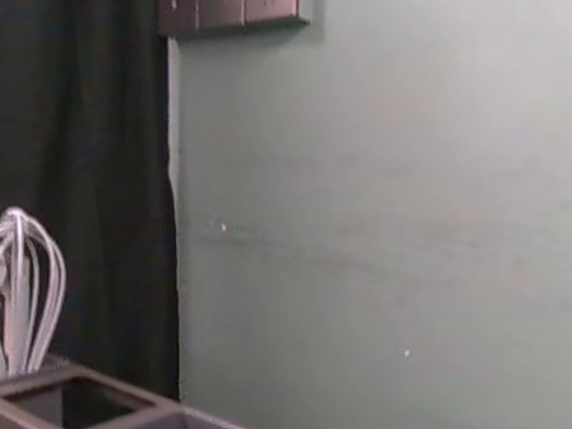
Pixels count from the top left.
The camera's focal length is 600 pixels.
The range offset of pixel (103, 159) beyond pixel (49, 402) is twenty-four inches.
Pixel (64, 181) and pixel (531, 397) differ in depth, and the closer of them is pixel (531, 397).
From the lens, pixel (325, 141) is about thirty-two inches away.
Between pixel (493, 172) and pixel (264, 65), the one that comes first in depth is pixel (493, 172).
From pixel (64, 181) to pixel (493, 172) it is twenty-four inches.
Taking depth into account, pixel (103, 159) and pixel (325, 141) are thirteen inches apart.
